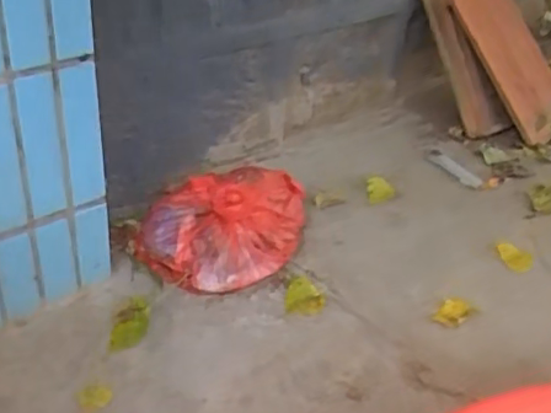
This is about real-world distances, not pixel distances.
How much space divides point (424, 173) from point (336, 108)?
0.218 m

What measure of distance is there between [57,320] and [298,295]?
0.337 metres

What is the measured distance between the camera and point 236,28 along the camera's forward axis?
3.584 ft

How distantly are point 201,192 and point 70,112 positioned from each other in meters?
0.238

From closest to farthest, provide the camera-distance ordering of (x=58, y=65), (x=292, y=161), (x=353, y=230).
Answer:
(x=58, y=65) → (x=353, y=230) → (x=292, y=161)

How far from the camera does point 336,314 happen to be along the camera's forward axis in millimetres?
975

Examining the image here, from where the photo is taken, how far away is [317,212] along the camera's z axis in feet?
3.778

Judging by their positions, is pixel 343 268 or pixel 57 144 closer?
pixel 57 144

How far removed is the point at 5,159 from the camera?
81.1 cm

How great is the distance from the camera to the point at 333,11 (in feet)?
3.963

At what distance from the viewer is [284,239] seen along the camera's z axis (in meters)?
1.050

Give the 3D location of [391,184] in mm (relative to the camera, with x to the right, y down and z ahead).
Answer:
(203, -38, 1227)

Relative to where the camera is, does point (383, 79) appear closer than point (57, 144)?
No

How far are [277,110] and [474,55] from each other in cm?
39.1

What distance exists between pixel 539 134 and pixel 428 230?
376mm

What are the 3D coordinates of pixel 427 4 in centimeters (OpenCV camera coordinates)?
(28.4, -37.9, 131.5)

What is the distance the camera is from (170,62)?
3.339 ft

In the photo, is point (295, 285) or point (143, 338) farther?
point (295, 285)

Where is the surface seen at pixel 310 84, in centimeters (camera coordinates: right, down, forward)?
(6.4, -22.4, 127.4)

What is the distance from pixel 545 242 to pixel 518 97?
359 millimetres

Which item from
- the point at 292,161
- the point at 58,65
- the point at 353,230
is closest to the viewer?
the point at 58,65

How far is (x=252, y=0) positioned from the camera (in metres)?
1.077

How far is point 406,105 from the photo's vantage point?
1460mm
